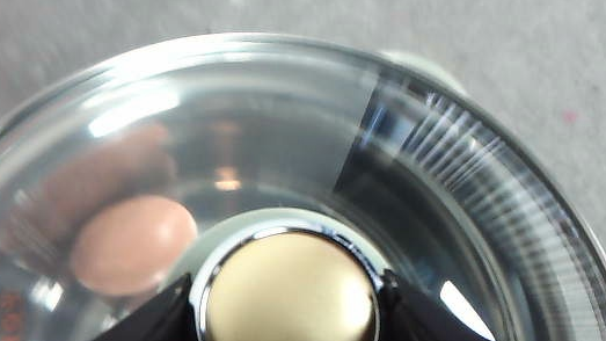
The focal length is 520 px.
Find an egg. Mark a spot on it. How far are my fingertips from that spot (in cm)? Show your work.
Where the fingertips would meet: pixel (287, 289), depth ~ 13.3 cm
Egg: pixel (129, 245), depth ~ 24.1 cm
Forward = object depth - fingertip depth = 24.1 - 13.3 = 10.8 cm
Right of the fingertips ~ -7.3 cm
Down from the fingertips ~ 0.2 cm
Straight-line distance = sqrt(forward**2 + right**2 + down**2) = sqrt(10.8**2 + (-7.3)**2 + 0.2**2) = 13.0 cm
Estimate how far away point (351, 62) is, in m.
0.22
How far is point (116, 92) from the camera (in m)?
0.22
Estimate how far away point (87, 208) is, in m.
0.23
